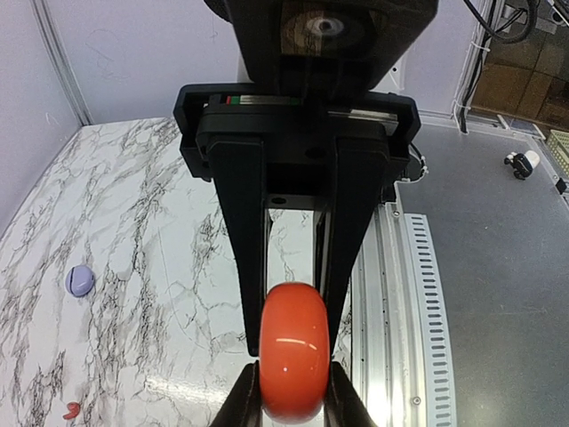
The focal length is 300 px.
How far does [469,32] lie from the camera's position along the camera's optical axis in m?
0.47

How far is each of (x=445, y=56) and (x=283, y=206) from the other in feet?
2.01

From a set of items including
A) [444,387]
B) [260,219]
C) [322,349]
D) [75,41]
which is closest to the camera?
[322,349]

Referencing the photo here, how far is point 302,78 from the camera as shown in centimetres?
7.0

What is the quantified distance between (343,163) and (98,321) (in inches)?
16.01

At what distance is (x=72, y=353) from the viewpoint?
31.0cm

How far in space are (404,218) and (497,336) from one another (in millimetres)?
228

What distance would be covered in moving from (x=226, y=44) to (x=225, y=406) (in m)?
0.68

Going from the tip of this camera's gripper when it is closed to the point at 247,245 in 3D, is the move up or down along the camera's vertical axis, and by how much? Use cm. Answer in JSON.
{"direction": "up", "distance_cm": 4.4}

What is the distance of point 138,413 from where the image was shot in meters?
0.27

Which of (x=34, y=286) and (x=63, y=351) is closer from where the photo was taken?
(x=63, y=351)

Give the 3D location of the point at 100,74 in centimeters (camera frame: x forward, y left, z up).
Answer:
(61.6, 49.6, 38.0)

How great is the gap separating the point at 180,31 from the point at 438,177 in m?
0.62

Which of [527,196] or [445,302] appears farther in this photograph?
[527,196]

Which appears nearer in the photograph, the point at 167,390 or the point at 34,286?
the point at 167,390

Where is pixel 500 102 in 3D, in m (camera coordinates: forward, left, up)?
(2.047, -1.838, 1.021)

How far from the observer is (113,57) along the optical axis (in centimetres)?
58.4

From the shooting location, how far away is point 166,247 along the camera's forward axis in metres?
0.42

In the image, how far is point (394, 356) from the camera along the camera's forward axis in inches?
12.33

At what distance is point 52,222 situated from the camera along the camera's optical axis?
1.505 feet

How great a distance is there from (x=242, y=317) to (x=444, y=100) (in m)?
0.64

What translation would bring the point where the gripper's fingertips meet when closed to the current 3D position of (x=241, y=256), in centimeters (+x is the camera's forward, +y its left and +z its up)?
(0.9, 1.8, 4.0)

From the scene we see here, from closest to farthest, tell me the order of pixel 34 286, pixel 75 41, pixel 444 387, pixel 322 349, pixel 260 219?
pixel 322 349, pixel 260 219, pixel 444 387, pixel 34 286, pixel 75 41

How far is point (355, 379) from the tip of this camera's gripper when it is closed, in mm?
253

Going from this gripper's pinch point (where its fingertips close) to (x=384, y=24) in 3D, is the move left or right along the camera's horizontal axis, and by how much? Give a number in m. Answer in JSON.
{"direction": "right", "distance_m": 0.016}

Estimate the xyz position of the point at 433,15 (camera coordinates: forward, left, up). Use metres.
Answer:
(0.041, -0.025, 0.036)

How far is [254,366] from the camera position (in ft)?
0.28
